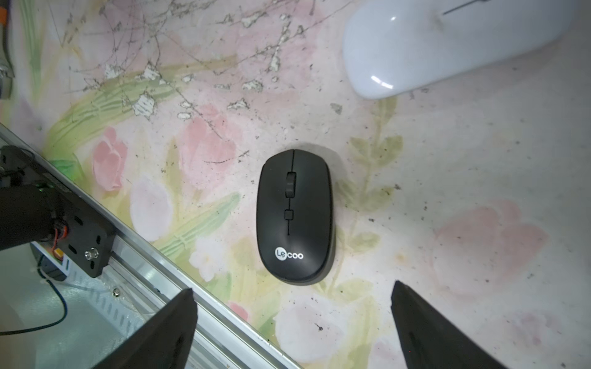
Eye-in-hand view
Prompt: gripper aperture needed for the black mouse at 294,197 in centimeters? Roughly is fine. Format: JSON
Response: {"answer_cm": 6}

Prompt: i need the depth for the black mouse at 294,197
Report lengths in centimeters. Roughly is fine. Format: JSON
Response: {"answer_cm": 15}

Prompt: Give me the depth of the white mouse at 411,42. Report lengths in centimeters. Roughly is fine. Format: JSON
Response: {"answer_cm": 11}

